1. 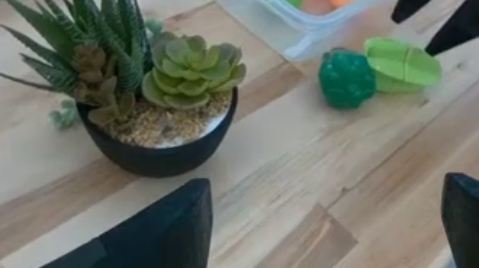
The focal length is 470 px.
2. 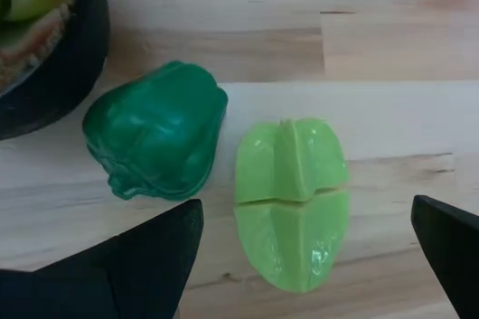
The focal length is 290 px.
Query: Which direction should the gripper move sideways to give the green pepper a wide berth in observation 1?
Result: left
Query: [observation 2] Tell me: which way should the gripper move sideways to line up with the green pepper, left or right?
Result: left
